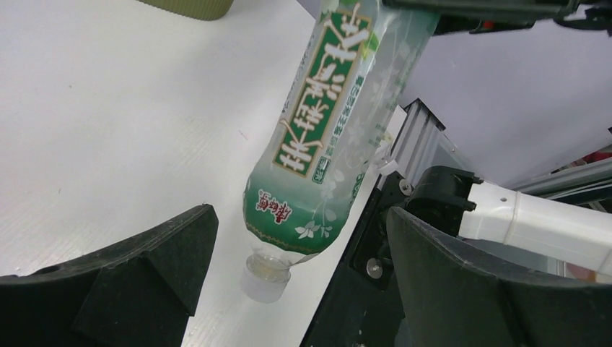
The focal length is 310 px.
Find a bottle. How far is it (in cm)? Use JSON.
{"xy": [368, 39], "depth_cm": 14.9}
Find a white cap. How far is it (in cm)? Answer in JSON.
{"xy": [264, 290], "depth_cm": 19.3}
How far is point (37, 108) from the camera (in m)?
0.309
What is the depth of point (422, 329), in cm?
10.0
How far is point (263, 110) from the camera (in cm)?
45.4
